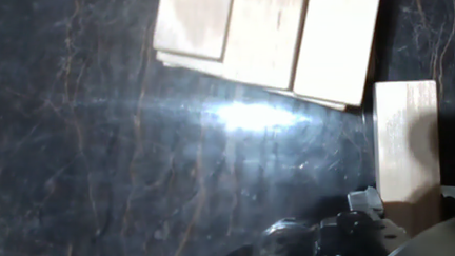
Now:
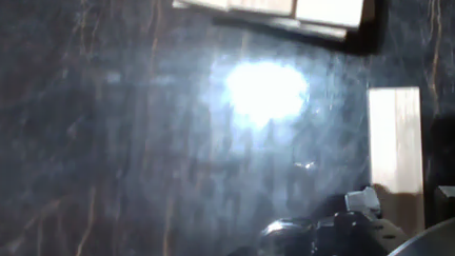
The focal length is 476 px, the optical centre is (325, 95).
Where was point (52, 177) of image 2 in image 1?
[28, 231]
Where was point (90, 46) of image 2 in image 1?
[73, 95]
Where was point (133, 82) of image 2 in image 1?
[118, 134]
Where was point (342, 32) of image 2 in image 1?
[342, 105]
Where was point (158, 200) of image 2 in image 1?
out of view
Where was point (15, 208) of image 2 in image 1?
out of view
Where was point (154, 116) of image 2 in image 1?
[138, 170]
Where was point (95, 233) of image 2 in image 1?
out of view
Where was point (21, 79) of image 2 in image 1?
out of view
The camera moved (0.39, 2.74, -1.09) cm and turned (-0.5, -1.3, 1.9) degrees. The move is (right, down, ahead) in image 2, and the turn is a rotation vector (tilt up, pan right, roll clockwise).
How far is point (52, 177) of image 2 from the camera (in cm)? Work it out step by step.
Match in image 1: (28, 231)
Lens distortion: small
Without the rotation = (28, 231) rotated by (0.5, 1.3, -1.9) degrees = (48, 234)
Parallax in y = 234 - 177 = 57 px
Pixels from centre = 234 - 95 = 139 px
Depth = (focal length × move down - pixels from centre × move ahead) / parallax = (476 × 2.74 - 139 × (-1.09)) / 57 = (1304.24 - (-151.51)) / 57 = 1455.75 / 57 = 25.5 cm
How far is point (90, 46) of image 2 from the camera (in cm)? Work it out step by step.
Match in image 1: (73, 95)
Lens distortion: small
Without the rotation = (73, 95) rotated by (0.5, 1.3, -1.9) degrees = (87, 99)
Parallax in y = 99 - 46 = 53 px
Pixels from centre = 99 - 95 = 4 px
Depth = (focal length × move down - pixels from centre × move ahead) / parallax = (476 × 2.74 - 4 × (-1.09)) / 53 = (1304.24 - (-4.36)) / 53 = 1308.6 / 53 = 24.7 cm
